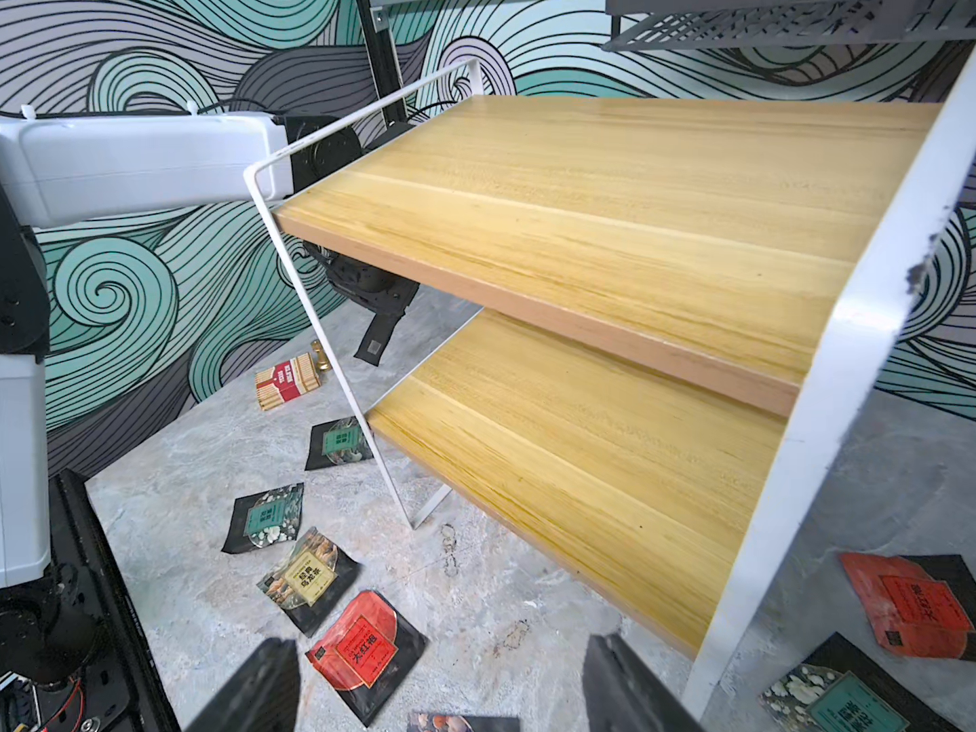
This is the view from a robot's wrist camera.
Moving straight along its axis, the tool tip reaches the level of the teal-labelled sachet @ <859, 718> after 0.13 m.
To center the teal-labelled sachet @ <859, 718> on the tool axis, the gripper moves 0.30 m to the right and 0.24 m down.
